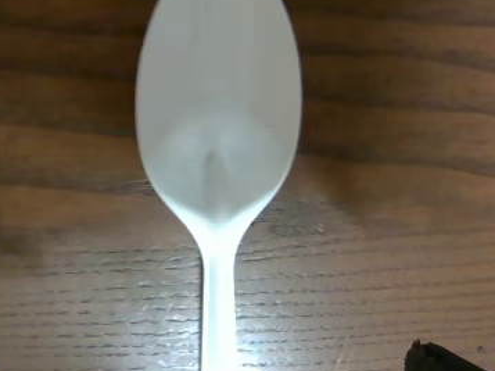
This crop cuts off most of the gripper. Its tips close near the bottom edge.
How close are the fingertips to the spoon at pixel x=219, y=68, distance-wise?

The gap is 65mm.

